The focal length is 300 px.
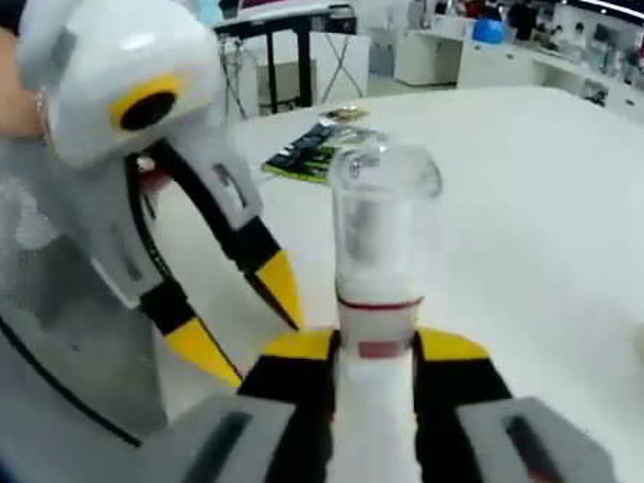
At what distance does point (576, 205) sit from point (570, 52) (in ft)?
17.853

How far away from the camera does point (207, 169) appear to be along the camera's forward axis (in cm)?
13.9

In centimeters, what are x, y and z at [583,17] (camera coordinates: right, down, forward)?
(408.5, -349.5, 232.4)

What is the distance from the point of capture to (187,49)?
0.073 meters

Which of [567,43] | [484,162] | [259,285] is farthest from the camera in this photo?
[567,43]

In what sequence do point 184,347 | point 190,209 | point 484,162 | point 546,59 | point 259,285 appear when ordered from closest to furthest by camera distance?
point 184,347, point 259,285, point 190,209, point 484,162, point 546,59

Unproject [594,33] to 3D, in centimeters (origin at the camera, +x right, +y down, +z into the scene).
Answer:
(422.3, -318.4, 230.9)

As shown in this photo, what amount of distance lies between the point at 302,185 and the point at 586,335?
281mm

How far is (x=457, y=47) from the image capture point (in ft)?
9.392

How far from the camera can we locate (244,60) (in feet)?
4.790

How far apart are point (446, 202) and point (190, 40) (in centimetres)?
24.7

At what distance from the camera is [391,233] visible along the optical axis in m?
0.081

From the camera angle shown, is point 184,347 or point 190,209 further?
point 190,209

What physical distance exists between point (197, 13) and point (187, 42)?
1.773ft

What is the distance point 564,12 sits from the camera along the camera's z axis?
8.352 feet

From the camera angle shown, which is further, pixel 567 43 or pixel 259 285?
pixel 567 43

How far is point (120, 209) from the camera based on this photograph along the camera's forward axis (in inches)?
4.51

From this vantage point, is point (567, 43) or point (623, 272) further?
point (567, 43)

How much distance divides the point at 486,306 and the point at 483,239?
69mm

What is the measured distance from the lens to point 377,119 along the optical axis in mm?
430

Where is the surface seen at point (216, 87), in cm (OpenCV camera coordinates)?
(-4.6, -6.0, 10.6)

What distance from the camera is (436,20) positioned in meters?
2.612
